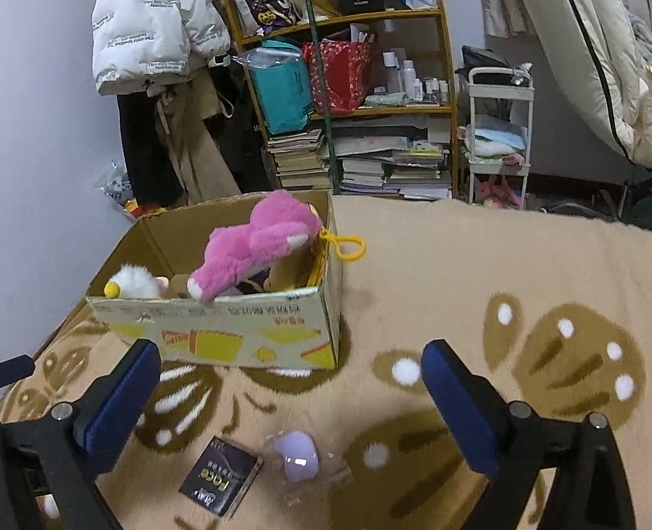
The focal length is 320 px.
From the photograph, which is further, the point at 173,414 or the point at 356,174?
the point at 356,174

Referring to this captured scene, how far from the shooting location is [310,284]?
0.924 ft

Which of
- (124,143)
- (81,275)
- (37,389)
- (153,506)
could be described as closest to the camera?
(153,506)

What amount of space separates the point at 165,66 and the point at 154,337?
782 millimetres

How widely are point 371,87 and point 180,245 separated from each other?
941 mm

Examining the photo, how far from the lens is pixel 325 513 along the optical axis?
0.196 metres

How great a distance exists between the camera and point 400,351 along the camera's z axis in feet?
0.994

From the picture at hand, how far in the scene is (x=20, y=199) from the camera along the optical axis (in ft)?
2.363

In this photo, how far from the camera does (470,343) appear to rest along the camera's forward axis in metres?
0.292

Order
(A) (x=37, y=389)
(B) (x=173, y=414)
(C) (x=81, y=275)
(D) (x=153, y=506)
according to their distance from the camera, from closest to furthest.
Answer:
(D) (x=153, y=506) → (B) (x=173, y=414) → (A) (x=37, y=389) → (C) (x=81, y=275)

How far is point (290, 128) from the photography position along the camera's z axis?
1034 millimetres

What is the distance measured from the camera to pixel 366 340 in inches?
12.59

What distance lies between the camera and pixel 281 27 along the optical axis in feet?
2.786

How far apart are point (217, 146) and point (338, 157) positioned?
45.2cm

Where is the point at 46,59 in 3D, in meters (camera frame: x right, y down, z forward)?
(-1.014, -0.766, 0.655)

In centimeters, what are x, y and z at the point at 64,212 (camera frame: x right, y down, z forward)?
(-98.0, -18.9, 90.5)

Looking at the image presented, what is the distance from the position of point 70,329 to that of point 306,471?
441 mm

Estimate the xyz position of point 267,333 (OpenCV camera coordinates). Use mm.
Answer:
(-47, 57, 260)

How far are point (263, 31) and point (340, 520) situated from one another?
3.898 ft

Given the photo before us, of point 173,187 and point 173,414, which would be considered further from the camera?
point 173,187

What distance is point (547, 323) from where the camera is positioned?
282 mm

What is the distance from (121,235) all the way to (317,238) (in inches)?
49.54
